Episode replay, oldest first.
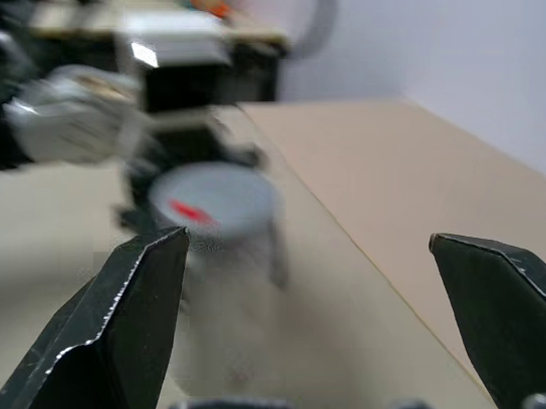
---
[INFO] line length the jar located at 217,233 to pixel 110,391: 3.4in.
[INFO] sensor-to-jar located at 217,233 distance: 5.7in.
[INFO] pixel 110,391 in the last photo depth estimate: 2.4in.
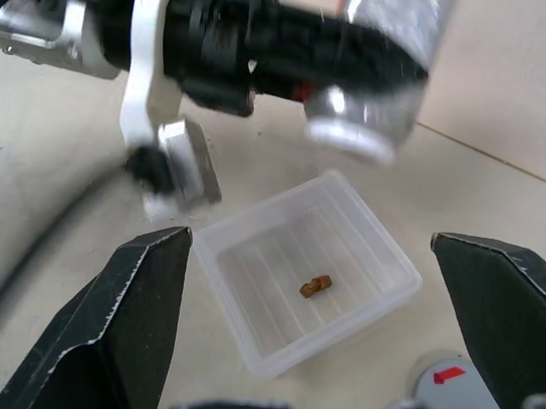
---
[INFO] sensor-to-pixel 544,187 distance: 10.7in.
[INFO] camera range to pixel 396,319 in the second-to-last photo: 12.6in.
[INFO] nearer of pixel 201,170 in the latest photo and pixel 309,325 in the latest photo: Pixel 201,170 in the latest photo.
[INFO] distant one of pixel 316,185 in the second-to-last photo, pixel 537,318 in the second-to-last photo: Pixel 316,185 in the second-to-last photo.
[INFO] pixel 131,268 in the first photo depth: 2.8in.
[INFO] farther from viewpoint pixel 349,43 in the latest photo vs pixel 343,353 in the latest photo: Pixel 343,353 in the latest photo.
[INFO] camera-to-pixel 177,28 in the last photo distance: 5.8in.
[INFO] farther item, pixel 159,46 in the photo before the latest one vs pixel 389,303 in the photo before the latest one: Pixel 389,303 in the photo before the latest one.
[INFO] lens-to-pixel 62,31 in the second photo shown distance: 6.0in.
